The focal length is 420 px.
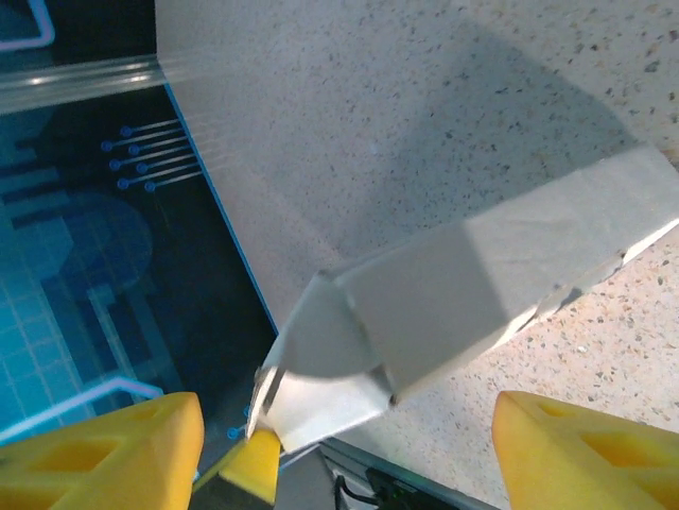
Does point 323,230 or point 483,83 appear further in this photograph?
point 323,230

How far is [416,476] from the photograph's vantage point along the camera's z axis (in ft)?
1.411

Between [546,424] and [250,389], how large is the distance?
0.701 m

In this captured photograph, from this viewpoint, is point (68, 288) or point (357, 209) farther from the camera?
point (68, 288)

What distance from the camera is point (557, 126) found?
17.2 cm

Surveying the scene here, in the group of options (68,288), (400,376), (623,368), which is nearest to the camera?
(400,376)

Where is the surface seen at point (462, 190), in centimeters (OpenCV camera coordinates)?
(6.7, -3.8, 23.0)

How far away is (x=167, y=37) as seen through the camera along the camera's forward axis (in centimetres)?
62.3

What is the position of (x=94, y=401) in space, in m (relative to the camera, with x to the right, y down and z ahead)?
(-0.376, 0.216, 0.628)

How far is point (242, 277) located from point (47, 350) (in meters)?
0.314

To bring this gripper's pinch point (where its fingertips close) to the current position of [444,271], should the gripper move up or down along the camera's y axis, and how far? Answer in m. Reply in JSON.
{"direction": "up", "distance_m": 0.032}

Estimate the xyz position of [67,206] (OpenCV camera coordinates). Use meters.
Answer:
(-0.448, -0.086, 0.674)

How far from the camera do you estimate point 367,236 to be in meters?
0.335

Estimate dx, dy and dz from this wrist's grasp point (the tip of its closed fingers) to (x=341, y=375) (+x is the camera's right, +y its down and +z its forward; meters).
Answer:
(-0.001, -0.011, -0.008)

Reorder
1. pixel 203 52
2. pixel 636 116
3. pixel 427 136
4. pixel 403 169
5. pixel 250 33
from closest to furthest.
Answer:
1. pixel 636 116
2. pixel 427 136
3. pixel 403 169
4. pixel 250 33
5. pixel 203 52

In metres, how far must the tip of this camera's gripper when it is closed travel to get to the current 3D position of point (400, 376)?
0.018

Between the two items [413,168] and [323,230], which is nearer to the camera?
[413,168]

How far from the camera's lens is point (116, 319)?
0.663 m

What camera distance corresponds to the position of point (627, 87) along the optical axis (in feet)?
0.477

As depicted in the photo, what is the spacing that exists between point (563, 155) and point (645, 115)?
3.3 cm

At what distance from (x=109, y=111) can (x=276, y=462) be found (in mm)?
729

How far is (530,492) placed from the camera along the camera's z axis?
77 mm

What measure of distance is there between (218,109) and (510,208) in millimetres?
511

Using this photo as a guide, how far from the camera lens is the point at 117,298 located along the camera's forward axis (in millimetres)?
671

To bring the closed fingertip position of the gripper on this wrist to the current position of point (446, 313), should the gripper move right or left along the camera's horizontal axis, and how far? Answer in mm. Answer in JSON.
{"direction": "right", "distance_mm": 22}

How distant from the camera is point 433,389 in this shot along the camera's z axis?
1.091 ft

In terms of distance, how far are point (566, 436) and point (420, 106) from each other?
0.663 ft
